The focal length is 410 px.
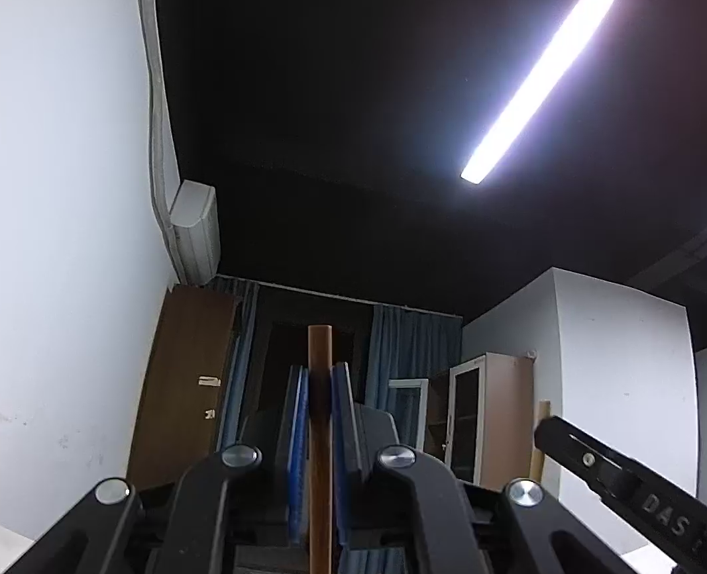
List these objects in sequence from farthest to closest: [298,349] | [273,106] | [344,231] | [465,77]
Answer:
[298,349] → [344,231] → [273,106] → [465,77]

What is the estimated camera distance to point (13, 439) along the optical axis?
760 millimetres

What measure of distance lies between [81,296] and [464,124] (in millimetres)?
1927

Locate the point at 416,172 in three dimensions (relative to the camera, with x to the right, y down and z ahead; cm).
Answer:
(38.0, -67.8, 234.0)

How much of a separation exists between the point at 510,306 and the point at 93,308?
2.730 m

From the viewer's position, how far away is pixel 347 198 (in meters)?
2.610

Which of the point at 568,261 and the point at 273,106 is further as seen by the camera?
the point at 568,261

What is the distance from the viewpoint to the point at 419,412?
309.0cm

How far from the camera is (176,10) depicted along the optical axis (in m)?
1.265

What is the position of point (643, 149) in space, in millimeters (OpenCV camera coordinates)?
(1655, -762, 1773)

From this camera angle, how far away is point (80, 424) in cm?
123.9

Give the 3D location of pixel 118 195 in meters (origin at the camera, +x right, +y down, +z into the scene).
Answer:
(-0.895, -0.352, 1.348)

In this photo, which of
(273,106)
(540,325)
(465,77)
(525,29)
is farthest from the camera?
(540,325)

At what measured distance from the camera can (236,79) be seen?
1.789m

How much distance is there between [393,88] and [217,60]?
34.23 inches

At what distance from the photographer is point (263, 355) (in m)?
3.392

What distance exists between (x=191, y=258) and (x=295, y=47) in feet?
4.715

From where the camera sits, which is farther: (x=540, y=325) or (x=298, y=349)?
(x=298, y=349)

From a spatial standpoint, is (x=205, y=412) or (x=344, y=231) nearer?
(x=205, y=412)

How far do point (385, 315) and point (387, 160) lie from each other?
1670mm

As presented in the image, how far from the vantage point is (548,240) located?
267.6cm

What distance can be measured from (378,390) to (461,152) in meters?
2.015

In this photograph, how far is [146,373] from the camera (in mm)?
2100
